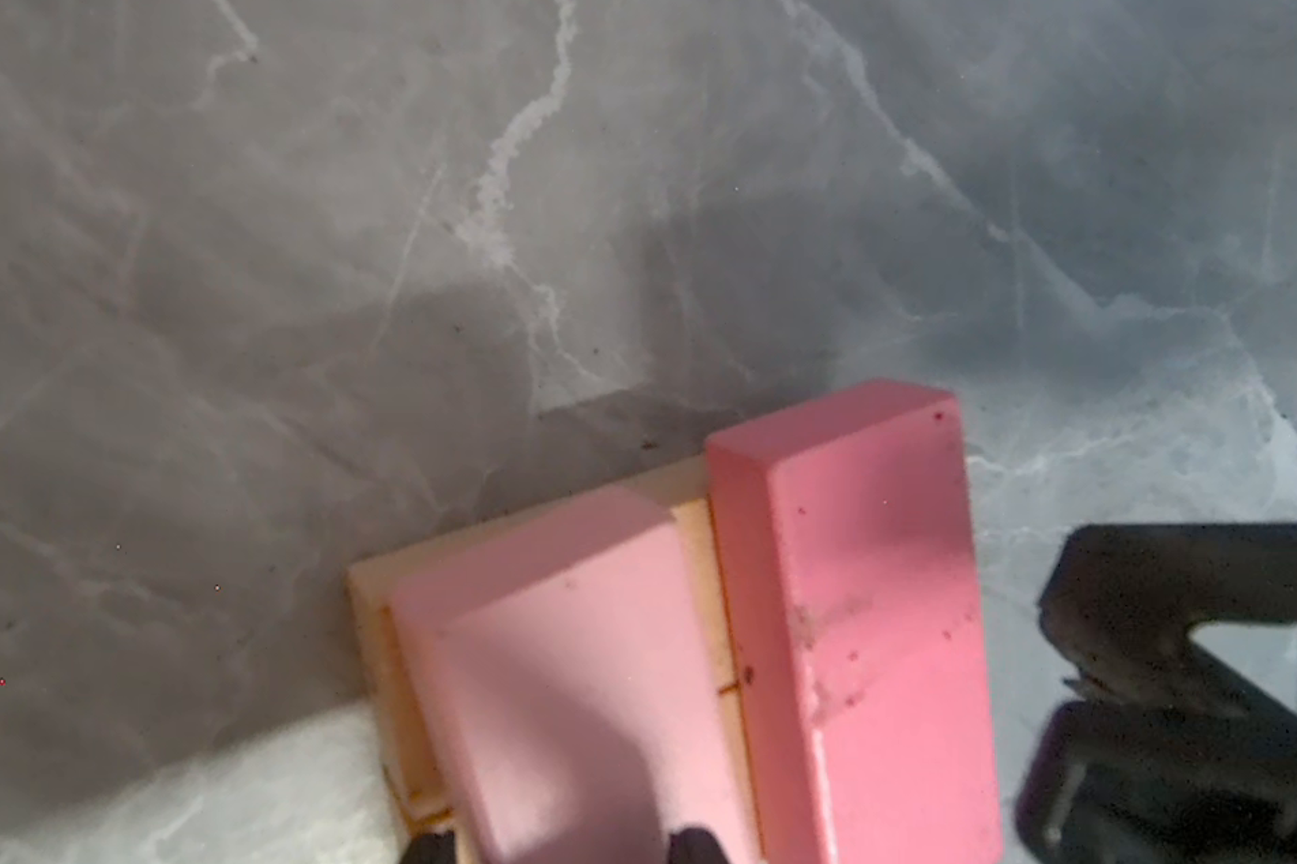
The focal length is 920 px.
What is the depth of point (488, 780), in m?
0.090
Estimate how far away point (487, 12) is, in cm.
11.2
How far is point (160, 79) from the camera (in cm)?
9.9
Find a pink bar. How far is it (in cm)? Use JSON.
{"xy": [846, 551], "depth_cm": 10.5}
